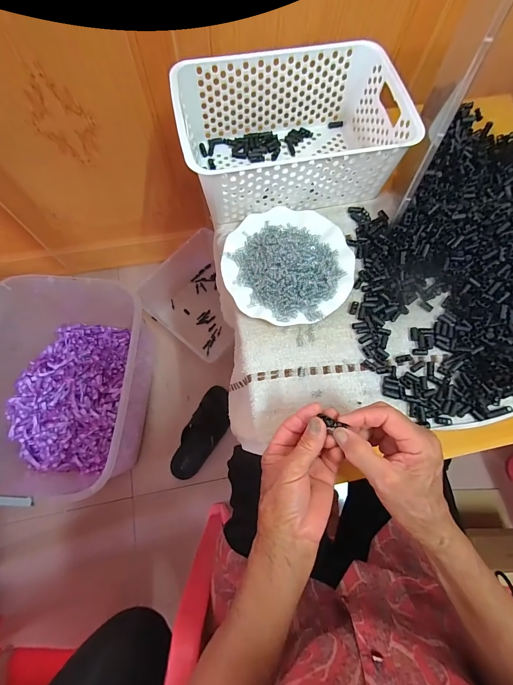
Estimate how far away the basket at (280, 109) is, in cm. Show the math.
Endpoints: (181, 149), (415, 105)
Real size ≈ 35.7 cm
Size in the image = √((415 − 181)² + (149 − 105)²) = 238 px
Focal length ≈ 310 px
Distance from the camera = focal length × real size / size in the image = 310 × 35.7 / 238 = 46.5 cm
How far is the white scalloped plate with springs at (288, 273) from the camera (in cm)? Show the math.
Endpoints: (220, 264), (355, 264)
Real size ≈ 19.0 cm
Size in the image = 355 − 220 = 135 px
Distance from the camera = focal length × real size / size in the image = 310 × 19.0 / 135 = 43.6 cm
